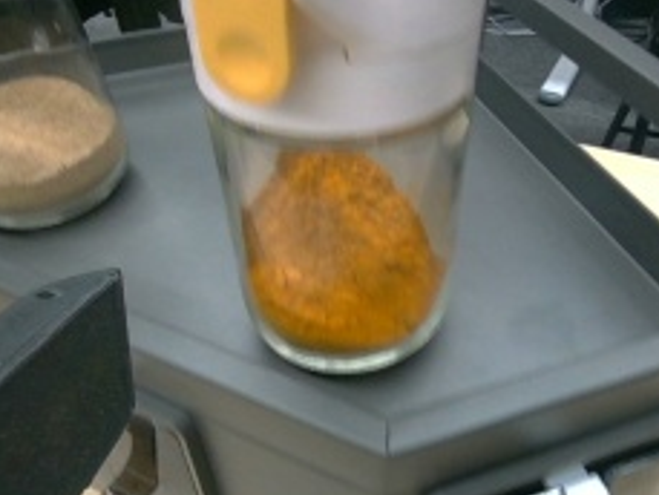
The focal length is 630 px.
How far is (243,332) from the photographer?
17.7 centimetres

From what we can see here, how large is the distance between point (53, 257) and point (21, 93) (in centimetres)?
5.1

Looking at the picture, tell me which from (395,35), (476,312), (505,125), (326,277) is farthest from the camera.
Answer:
(505,125)

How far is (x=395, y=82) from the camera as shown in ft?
0.362

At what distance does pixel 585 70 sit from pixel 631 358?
0.312 ft

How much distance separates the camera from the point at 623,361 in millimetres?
137

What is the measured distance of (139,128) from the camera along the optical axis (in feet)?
0.843

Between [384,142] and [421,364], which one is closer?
[384,142]

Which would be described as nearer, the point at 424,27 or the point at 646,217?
the point at 424,27

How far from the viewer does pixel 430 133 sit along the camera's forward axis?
12.2 centimetres

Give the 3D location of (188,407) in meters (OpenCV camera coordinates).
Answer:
(-0.033, 0.037, 0.147)

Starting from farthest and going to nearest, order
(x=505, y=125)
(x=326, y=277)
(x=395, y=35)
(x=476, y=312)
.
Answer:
(x=505, y=125), (x=476, y=312), (x=326, y=277), (x=395, y=35)

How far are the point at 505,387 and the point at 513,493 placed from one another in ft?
0.087

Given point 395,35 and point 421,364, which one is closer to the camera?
point 395,35

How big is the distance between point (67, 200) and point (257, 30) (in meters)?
0.125

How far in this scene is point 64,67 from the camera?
0.187m

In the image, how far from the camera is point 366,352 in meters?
0.153

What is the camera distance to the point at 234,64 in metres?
0.111

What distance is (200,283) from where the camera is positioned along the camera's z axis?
0.629 feet

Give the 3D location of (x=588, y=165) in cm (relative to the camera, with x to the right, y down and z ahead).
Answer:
(8.5, -2.7, 19.9)

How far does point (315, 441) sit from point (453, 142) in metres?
0.069

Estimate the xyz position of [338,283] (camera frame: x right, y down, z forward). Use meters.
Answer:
(0.002, 0.008, 0.139)

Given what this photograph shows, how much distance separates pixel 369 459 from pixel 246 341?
0.200ft
